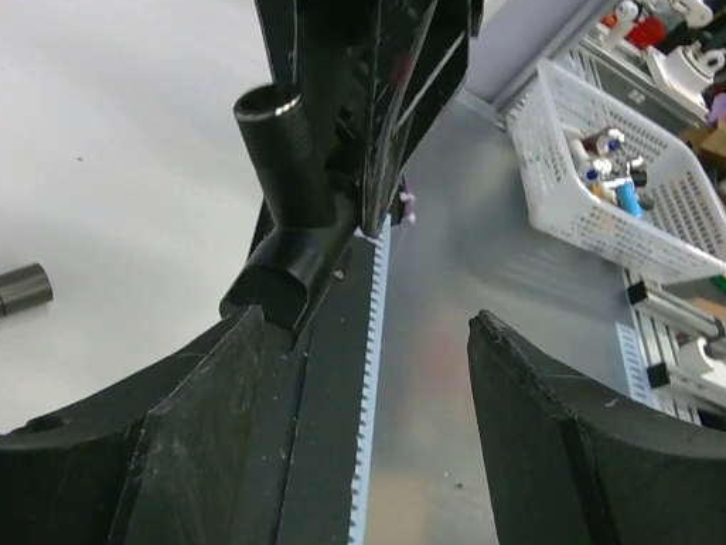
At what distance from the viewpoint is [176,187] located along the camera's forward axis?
478 millimetres

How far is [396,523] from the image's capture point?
1.401ft

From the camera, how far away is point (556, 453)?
7.9 cm

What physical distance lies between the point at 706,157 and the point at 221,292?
11.278ft

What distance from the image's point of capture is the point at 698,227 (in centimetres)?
82.8

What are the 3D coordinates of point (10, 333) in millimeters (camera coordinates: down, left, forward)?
(39, 229, 355)

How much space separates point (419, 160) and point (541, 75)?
219mm

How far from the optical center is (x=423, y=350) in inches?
20.76

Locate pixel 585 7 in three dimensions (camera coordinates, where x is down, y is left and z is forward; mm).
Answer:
(-348, -292, 711)

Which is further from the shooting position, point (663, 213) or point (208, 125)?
point (663, 213)

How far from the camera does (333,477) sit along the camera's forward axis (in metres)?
0.417

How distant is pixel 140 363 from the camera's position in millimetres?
390

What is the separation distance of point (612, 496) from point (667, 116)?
4.741 ft

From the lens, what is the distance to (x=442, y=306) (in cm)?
56.9

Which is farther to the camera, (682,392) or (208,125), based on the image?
(682,392)

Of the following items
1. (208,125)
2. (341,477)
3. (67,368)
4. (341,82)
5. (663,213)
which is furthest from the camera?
(663,213)

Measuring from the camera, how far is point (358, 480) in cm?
42.7

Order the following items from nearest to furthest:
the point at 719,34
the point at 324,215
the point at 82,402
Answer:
the point at 82,402 → the point at 324,215 → the point at 719,34

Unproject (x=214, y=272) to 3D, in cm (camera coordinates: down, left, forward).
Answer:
(0.0, 12.3, 45.6)

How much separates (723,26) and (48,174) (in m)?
1.367

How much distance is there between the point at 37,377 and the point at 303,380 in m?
0.187

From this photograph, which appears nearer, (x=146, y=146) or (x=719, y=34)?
(x=146, y=146)

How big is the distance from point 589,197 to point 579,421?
614 millimetres
